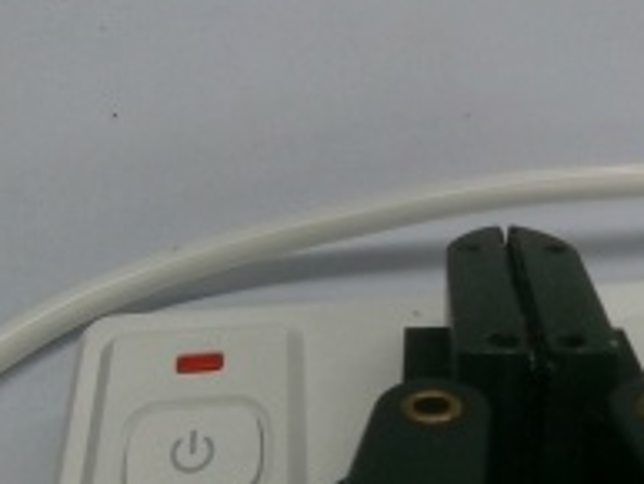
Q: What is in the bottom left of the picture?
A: It is a button with a power symbol on it.
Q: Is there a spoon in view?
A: No, there is no spoon in view.
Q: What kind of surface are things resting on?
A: A plain, light grey surface.
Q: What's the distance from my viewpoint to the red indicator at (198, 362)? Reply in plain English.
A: The camera is 11.1 centimeters from the red indicator at (198, 362).
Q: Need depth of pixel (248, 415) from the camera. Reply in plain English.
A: It's roughly 10.5 centimeters from the lens.
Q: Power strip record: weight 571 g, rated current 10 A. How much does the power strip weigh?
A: The power strip weighs 571 g.
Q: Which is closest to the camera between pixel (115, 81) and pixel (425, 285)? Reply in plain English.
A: I'd say pixel (425, 285).
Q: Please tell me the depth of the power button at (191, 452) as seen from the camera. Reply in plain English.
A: Roughly 10.2 centimeters from the viewpoint.
